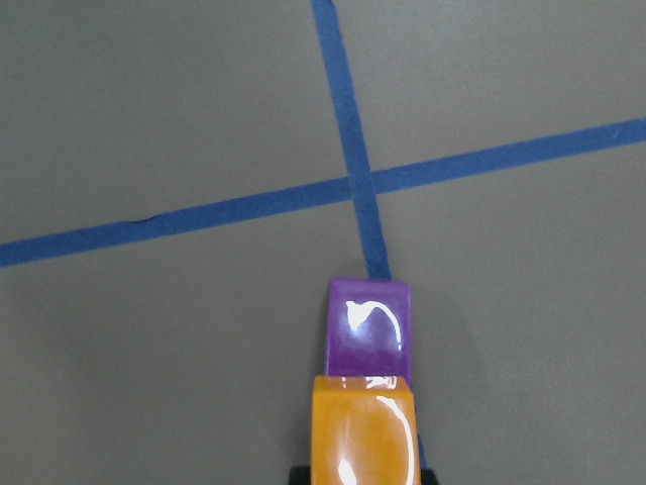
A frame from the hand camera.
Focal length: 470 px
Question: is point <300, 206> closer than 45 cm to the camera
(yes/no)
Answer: yes

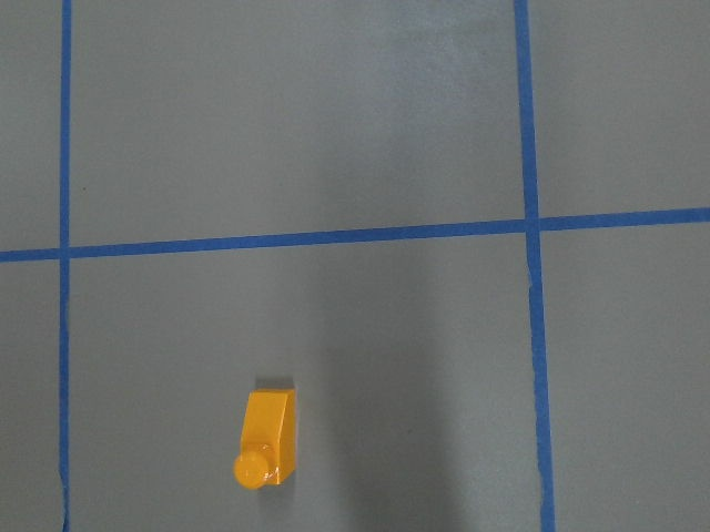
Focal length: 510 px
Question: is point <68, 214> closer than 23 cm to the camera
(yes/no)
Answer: no

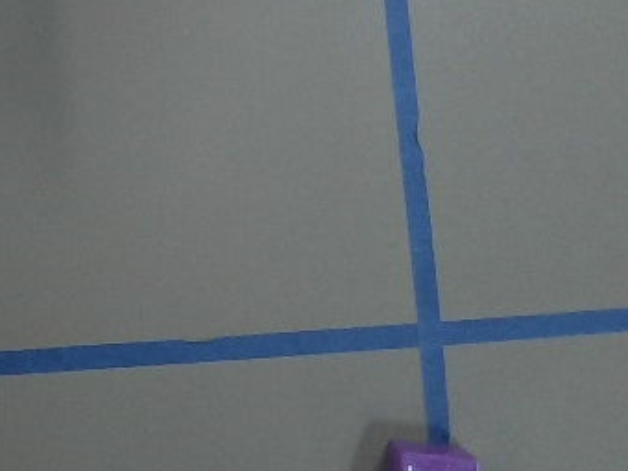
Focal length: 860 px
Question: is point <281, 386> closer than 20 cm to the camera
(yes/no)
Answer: no

